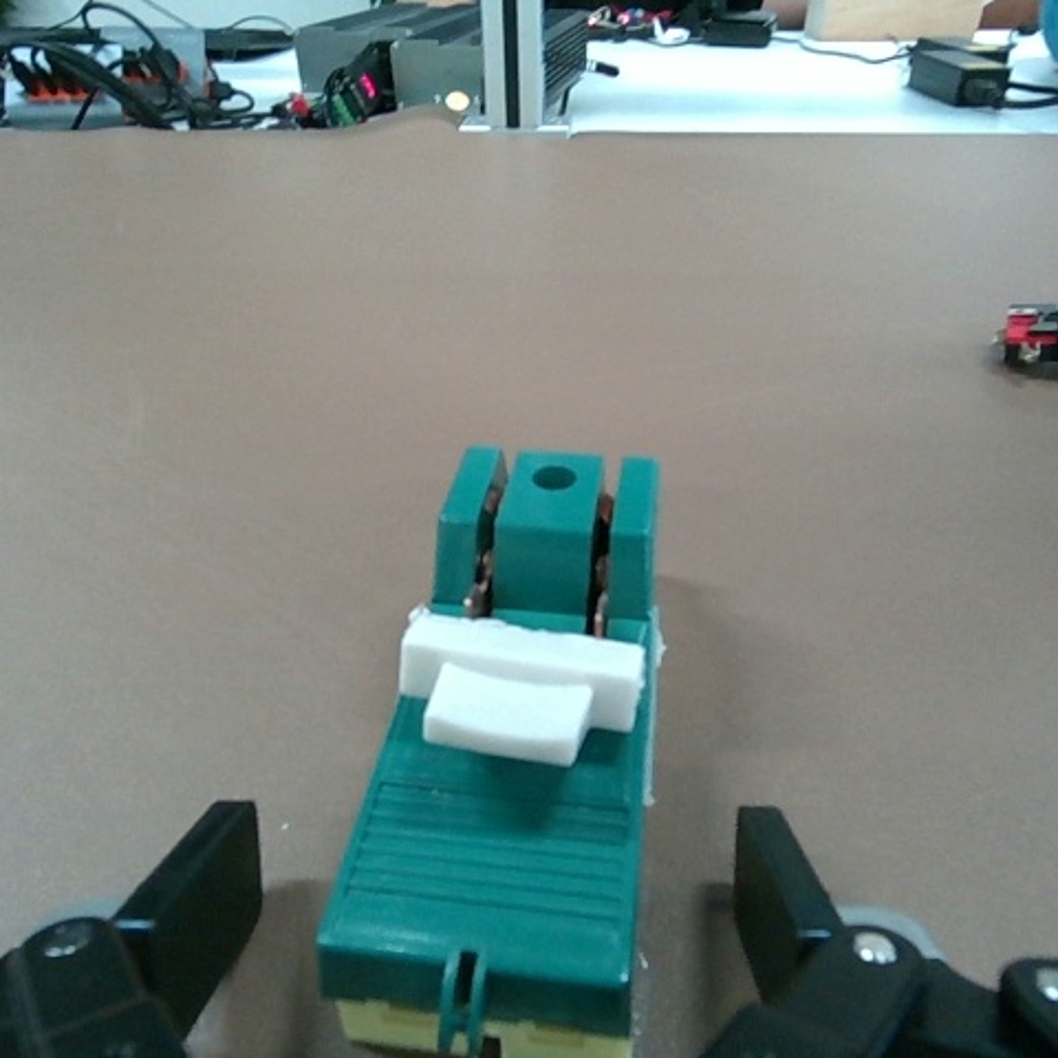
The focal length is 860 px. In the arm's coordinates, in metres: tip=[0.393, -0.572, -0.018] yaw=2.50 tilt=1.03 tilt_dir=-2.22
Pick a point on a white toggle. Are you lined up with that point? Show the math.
White toggle: at (508, 695)
Going straight down, the gripper lands at: (495, 861)
Error right in the image ≈ 0.004 m
Error up in the image ≈ -0.006 m (as if seen from straight overhead; perspective puts the point's pixel above the landing spot)
Image right, in the arm's axes = (cos(yaw), sin(yaw)) = (cos(2.50), sin(2.50)) = (-0.801, 0.598)
Image up, in the arm's axes = (-sin(yaw), cos(yaw)) = (-0.598, -0.801)
Move = error right · image right + error up · image up = 0.004 · (-0.801, 0.598) + (-0.006) · (-0.598, -0.801) = (0.000, 0.007) m
Goal = tip + move = (0.393, -0.572) + (0.000, 0.007) = (0.393, -0.565) m
Distance to move = √(0.000² + 0.007²) = 0.007 m
Lined up (within 0.02 m)? 0.007 < 0.02, so yes
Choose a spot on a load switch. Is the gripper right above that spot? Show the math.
Load switch: at (499, 860)
Going straight down, the gripper lands at: (495, 861)
Error right in the image ≈ 0.003 m
Error up in the image ≈ -0.024 m
Image right, in the arm's axes = (cos(yaw), sin(yaw)) = (cos(2.50), sin(2.50)) = (-0.801, 0.598)
Image up, in the arm's axes = (-sin(yaw), cos(yaw)) = (-0.598, -0.801)
Move = error right · image right + error up · image up = 0.003 · (-0.801, 0.598) + (-0.024) · (-0.598, -0.801) = (0.012, 0.021) m
Goal = tip + move = (0.393, -0.572) + (0.012, 0.021) = (0.405, -0.551) m
Distance to move = √(0.012² + 0.021²) = 0.024 m
Lined up (within 0.02 m)? 0.024 ≥ 0.02, so no
